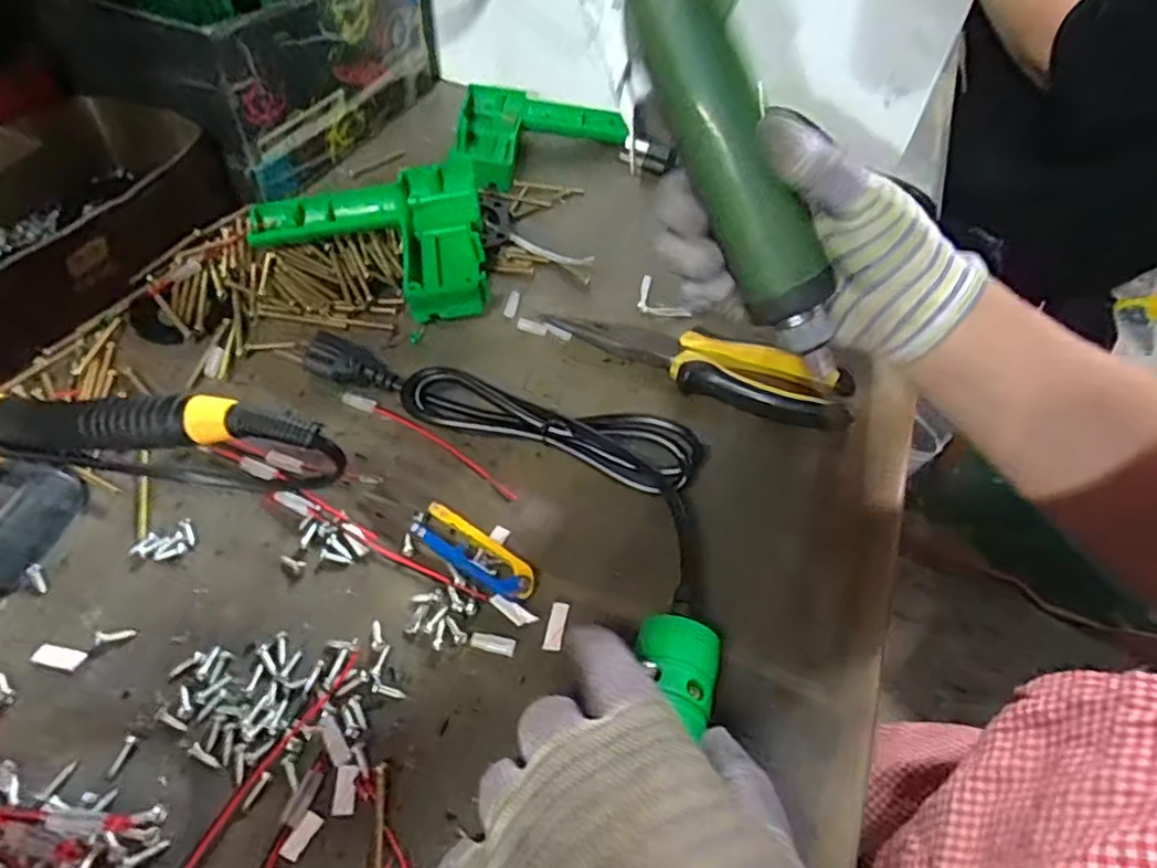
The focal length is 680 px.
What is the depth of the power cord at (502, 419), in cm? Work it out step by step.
Opposite edges: (314, 335), (706, 593)
Real span across the view ~ 25.1 cm
Apparent span = sqrt((706 - 314)**2 + (593 - 335)**2) = 469 px
Distance from the camera = focal length * real span / apparent span = 680 * 25.1 / 469 = 36.4 cm
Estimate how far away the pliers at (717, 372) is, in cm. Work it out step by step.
Opposite edges: (541, 316), (849, 414)
Real span across the view ~ 19.7 cm
Apparent span = sqrt((849 - 541)**2 + (414 - 316)**2) = 323 px
Distance from the camera = focal length * real span / apparent span = 680 * 19.7 / 323 = 41.5 cm
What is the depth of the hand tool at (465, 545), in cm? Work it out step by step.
Opposite edges: (416, 516), (532, 596)
Real span across the view ~ 6.6 cm
Apparent span = sqrt((532 - 416)**2 + (596 - 516)**2) = 141 px
Distance from the camera = focal length * real span / apparent span = 680 * 6.6 / 141 = 31.8 cm
